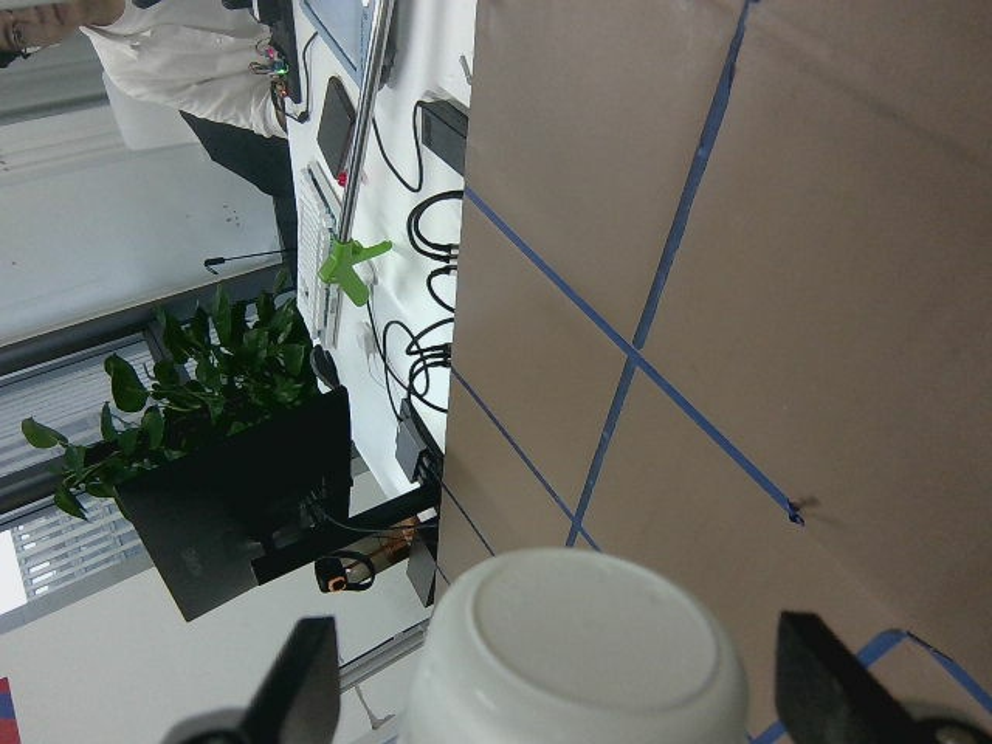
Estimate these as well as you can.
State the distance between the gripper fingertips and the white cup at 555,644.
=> My estimate: 0.038 m.
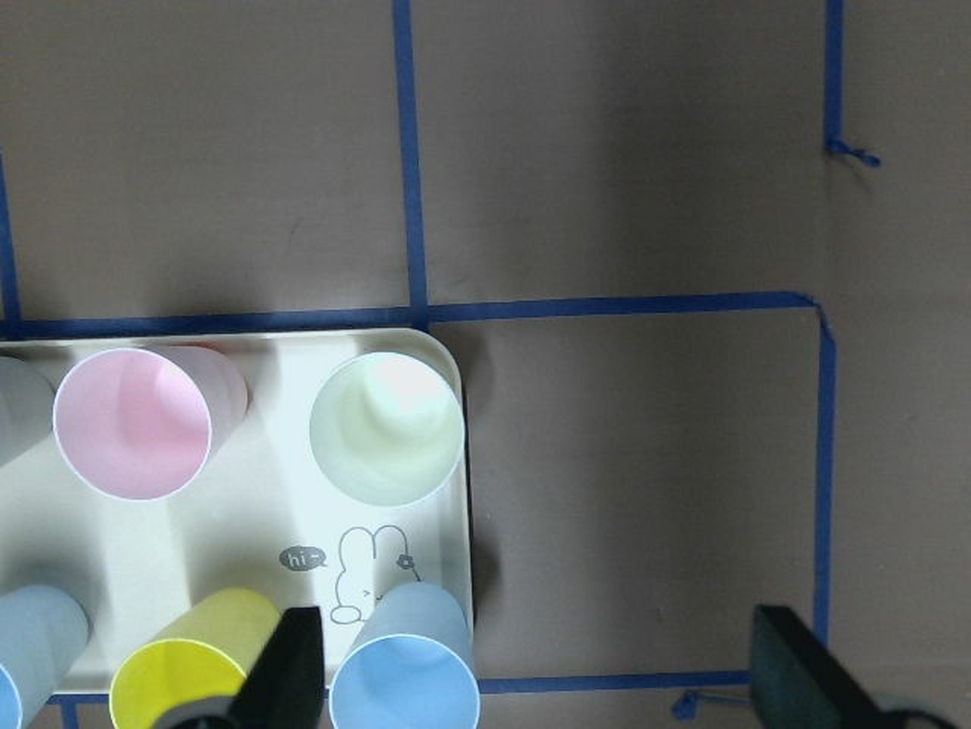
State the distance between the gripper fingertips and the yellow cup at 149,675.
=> My estimate: 0.317 m.
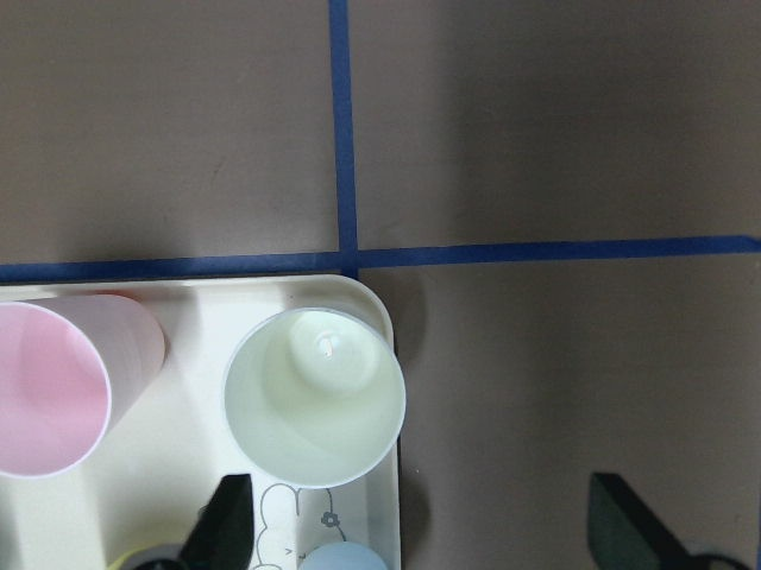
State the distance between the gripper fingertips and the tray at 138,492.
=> My estimate: 0.232 m.
